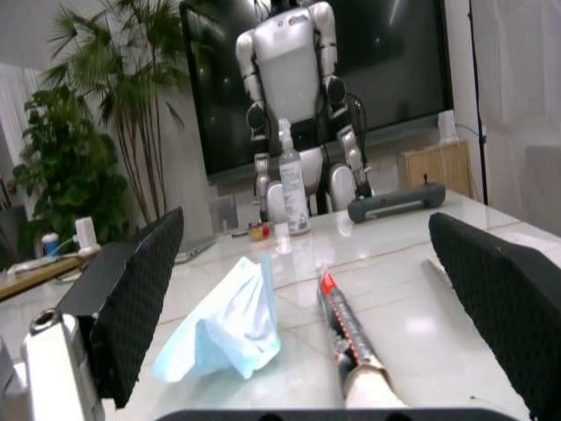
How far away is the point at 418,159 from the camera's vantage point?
1.931 m

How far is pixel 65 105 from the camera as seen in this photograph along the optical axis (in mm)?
2300

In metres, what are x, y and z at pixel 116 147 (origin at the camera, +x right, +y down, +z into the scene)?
(-1.587, -0.458, 2.780)

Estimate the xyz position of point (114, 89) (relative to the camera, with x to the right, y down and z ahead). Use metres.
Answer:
(-1.473, -0.800, 2.537)

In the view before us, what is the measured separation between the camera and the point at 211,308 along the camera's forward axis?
0.309 metres

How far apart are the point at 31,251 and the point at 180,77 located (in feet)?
5.972

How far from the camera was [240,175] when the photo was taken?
249.0cm

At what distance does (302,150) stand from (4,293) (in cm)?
137.5

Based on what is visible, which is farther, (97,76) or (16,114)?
(16,114)

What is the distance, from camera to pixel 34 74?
2788 millimetres

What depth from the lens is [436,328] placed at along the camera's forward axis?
27.2 centimetres

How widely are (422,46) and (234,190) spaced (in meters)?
1.685

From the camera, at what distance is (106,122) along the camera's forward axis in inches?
109.23

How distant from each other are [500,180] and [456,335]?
1.780m

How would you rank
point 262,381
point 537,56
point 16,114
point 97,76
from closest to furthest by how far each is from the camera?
1. point 262,381
2. point 537,56
3. point 97,76
4. point 16,114

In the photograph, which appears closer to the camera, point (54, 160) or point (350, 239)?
point (350, 239)

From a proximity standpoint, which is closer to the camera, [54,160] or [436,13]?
[436,13]

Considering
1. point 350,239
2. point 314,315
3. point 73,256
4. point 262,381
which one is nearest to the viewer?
point 262,381

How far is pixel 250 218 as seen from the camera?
2.597 m

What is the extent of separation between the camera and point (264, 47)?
0.986m

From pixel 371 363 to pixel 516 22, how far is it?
1616 mm

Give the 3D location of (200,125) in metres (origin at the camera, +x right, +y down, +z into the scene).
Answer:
(-0.695, -0.550, 2.513)

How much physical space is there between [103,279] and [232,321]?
0.760ft
